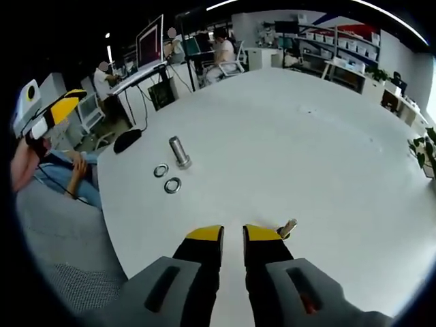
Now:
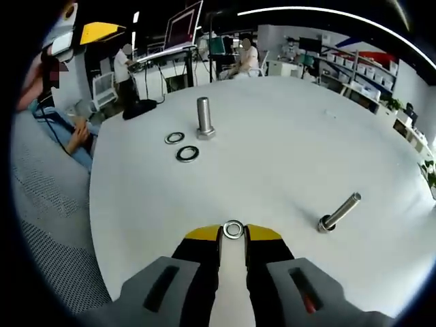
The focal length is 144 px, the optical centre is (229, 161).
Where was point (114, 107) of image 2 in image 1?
[103, 124]
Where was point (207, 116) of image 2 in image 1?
[181, 151]
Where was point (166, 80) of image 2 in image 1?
[148, 90]
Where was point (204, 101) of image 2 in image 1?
[175, 141]
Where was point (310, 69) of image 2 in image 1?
[291, 50]
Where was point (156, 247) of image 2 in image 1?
hidden
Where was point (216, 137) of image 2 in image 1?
[194, 164]
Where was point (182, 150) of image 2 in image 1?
[168, 182]
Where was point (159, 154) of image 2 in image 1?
[150, 188]
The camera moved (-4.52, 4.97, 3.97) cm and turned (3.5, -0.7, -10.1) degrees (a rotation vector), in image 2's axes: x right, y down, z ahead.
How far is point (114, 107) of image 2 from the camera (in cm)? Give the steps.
Same point in image 1: (103, 124)
Lens distortion: too large to triangulate
Estimated depth ≈ 180.9 cm
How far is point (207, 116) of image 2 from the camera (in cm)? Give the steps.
Same point in image 1: (181, 151)
Lens distortion: small
With the camera's turn undone = (181, 151) rotated by (-3.5, 0.7, 10.1) degrees = (185, 152)
Disparity in y = 152 - 116 = 36 px
Pixels from centre = 152 - 161 = -9 px
Depth = (focal length × move down - pixels from centre × move ahead) / disparity = (144 × 4.97 - (-9) × 3.97) / 36 = (715.68 - (-35.73)) / 36 = 751.41 / 36 = 20.9 cm
